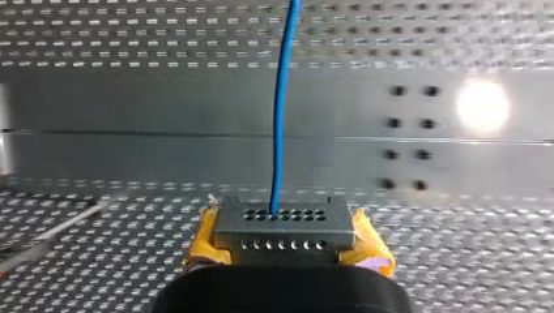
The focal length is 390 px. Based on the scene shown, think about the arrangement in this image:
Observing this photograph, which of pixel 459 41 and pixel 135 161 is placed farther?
pixel 135 161

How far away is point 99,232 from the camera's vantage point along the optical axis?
437 millimetres

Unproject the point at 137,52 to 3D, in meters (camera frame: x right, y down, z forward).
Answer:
(-0.140, -0.114, 0.392)

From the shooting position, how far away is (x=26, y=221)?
1.460 ft

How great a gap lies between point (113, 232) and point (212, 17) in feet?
0.833

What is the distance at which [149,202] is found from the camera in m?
0.424

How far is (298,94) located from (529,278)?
0.968 feet

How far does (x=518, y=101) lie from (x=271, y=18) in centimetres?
23.9

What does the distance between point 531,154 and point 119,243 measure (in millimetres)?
429

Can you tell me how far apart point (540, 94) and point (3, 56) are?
0.528 metres

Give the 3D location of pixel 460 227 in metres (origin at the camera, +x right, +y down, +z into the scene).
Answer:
(0.180, 0.060, 0.391)

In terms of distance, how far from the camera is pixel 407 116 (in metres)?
0.374

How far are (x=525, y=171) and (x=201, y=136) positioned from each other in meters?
0.315

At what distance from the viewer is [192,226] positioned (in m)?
0.424

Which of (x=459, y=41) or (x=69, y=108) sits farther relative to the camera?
(x=69, y=108)

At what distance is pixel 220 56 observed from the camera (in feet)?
1.258

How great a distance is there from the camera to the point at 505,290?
0.400 m

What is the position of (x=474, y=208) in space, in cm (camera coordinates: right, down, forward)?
(19.2, 4.0, 38.6)

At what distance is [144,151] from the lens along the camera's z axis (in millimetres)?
413

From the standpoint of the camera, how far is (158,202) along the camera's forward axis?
42.3 cm
